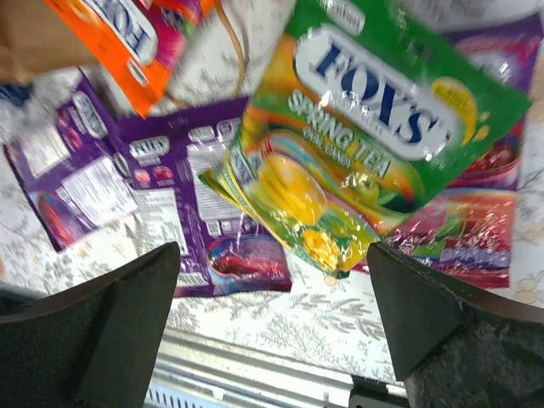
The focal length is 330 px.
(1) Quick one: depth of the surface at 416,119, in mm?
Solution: Estimated at 185 millimeters.
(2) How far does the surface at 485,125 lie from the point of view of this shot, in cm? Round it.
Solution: Looks like 18 centimeters.
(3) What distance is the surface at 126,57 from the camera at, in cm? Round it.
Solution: 27 centimeters from the camera.
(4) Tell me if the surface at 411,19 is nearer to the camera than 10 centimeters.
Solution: No
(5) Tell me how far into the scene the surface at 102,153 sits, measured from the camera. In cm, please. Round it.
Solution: The depth is 31 centimeters.
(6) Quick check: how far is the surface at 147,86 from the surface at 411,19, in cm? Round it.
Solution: Somewhere around 20 centimeters.
